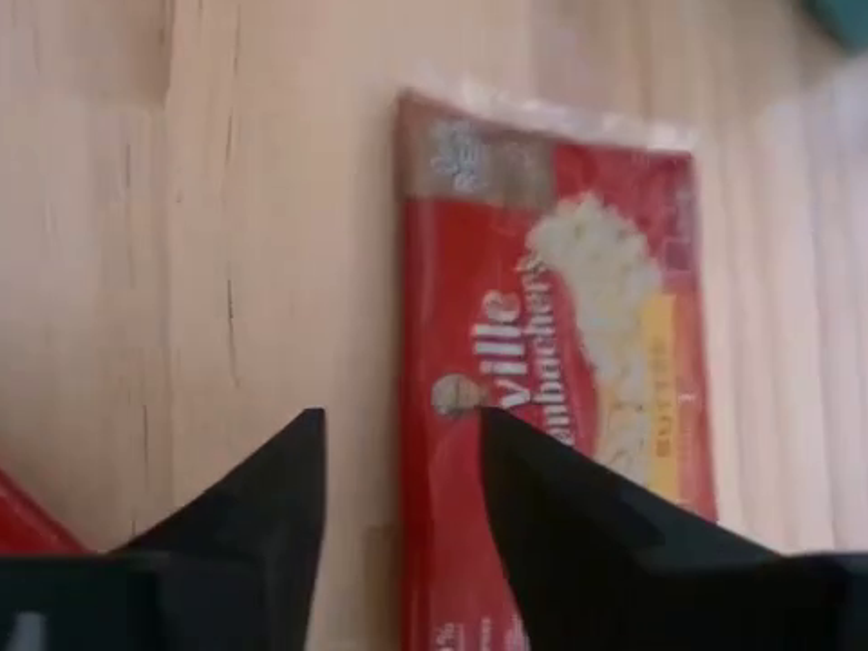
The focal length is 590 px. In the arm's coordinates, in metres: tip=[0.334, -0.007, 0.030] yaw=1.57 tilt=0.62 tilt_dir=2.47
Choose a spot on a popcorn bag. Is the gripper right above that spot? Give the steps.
Popcorn bag: pixel (552, 326)
Where the gripper would land: (331, 419)
Error right in the image ≈ 0.062 m
Error up in the image ≈ 0.025 m
Image right, in the arm's axes = (cos(yaw), sin(yaw)) = (cos(1.57), sin(1.57)) = (0.001, 1.000)
Image up, in the arm's axes = (-sin(yaw), cos(yaw)) = (-1.000, 0.001)
Move = error right × image right + error up × image up = 0.062 × (0.001, 1.000) + 0.025 × (-1.000, 0.001) = (-0.025, 0.062) m
Target = tip + move = (0.334, -0.007) + (-0.025, 0.062) = (0.309, 0.055) m
Distance to move = √((-0.025)² + 0.062²) = 0.067 m
Lined up (within 0.02 m)? 0.067 ≥ 0.02, so no
